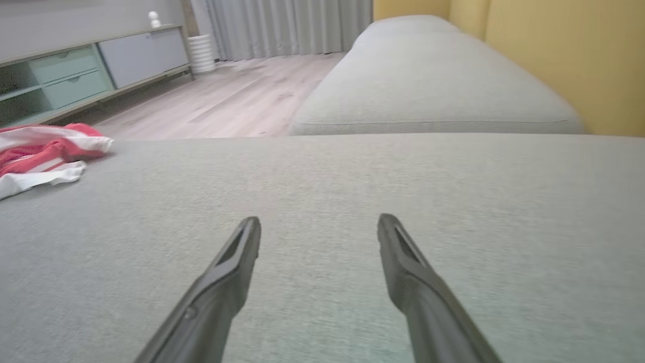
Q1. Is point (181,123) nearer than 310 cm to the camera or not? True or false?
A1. True

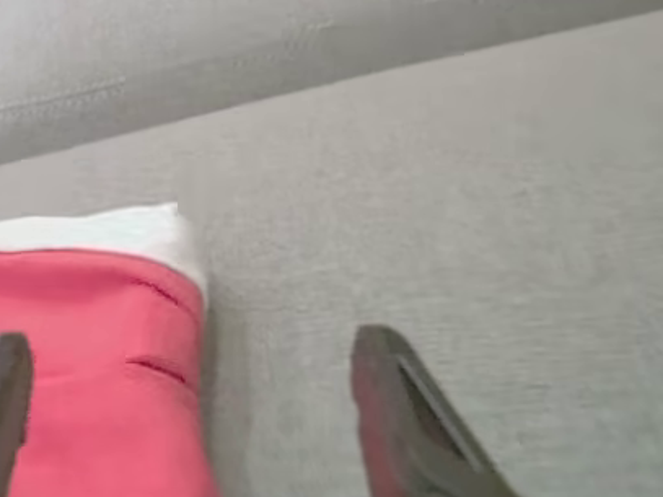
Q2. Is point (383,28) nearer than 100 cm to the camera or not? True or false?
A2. True

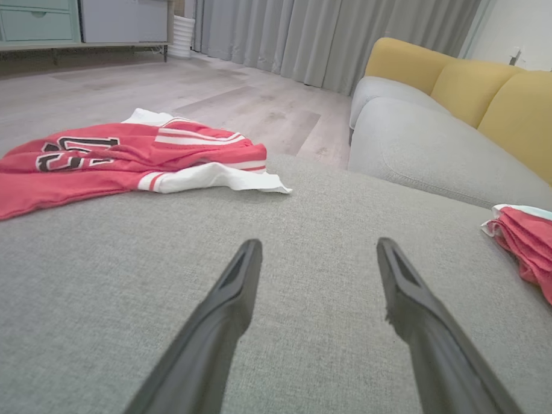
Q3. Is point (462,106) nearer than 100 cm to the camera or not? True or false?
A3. False

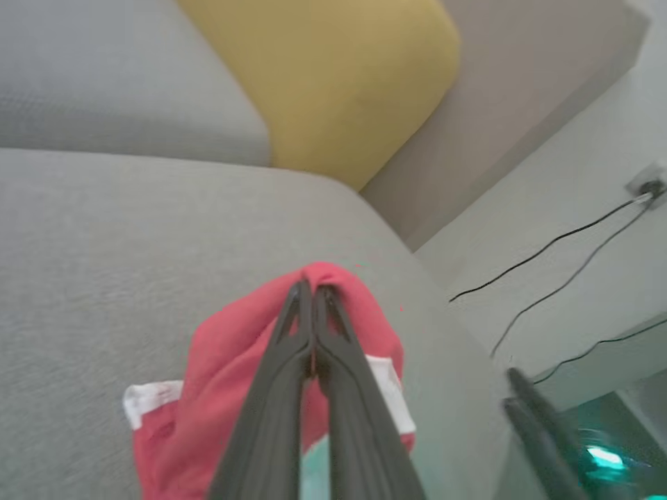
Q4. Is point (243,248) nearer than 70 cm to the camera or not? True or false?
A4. True

